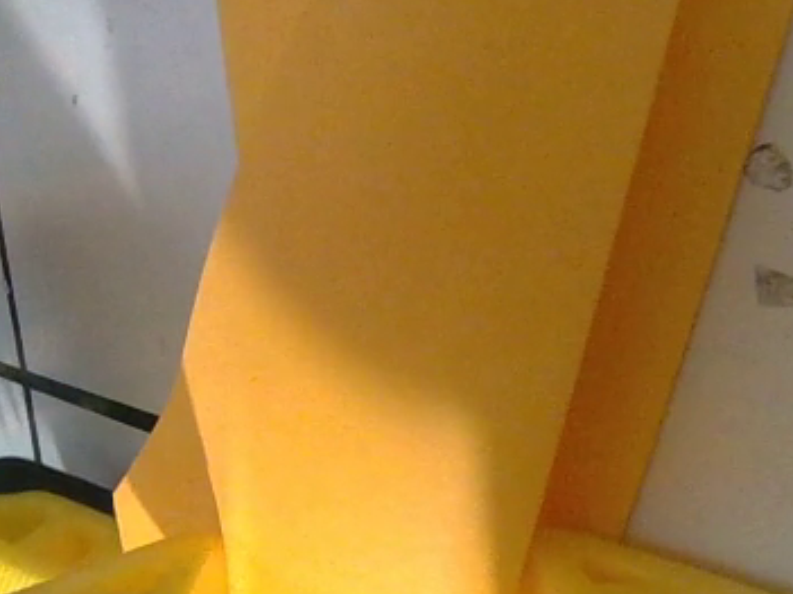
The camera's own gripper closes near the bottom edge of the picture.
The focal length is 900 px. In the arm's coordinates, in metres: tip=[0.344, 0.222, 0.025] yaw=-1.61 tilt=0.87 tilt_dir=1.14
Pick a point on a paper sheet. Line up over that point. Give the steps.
Paper sheet: pixel (486, 150)
Going straight down, the gripper lands at: (367, 578)
Gap right in the picture ~ 0.015 m
Gap up in the picture ~ 0.045 m
Picture right, in the arm's axes = (cos(yaw), sin(yaw)) = (cos(-1.61), sin(-1.61)) = (-0.039, -0.999)
Picture up, in the arm's axes = (-sin(yaw), cos(yaw)) = (0.999, -0.039)
Move = gap right * picture right + gap up * picture up = 0.015 * (-0.039, -0.999) + 0.045 * (0.999, -0.039) = (0.044, -0.017) m
Goal = tip + move = (0.344, 0.222) + (0.044, -0.017) = (0.388, 0.205) m
Distance to move = sqrt(0.044**2 + (-0.017)**2) = 0.047 m
Lined up before moving (within 0.02 m)? 0.047 >= 0.02, so no
